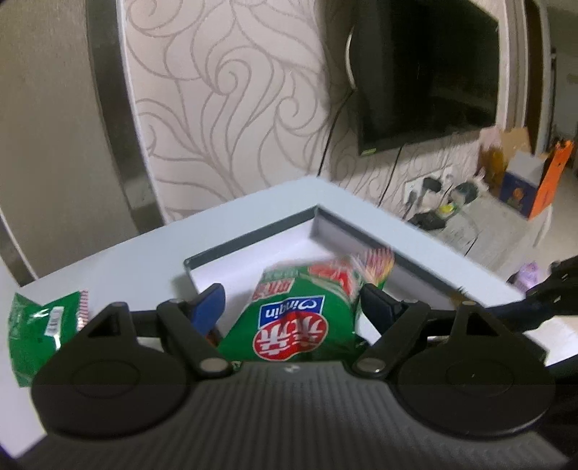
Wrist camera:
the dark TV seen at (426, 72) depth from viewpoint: 58.3cm
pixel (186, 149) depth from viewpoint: 48.1cm
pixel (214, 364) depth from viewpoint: 6.0cm
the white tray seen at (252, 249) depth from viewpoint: 29.1cm
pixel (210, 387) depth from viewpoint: 5.0cm
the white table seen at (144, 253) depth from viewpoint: 34.1cm
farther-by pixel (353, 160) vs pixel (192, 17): 33.9cm
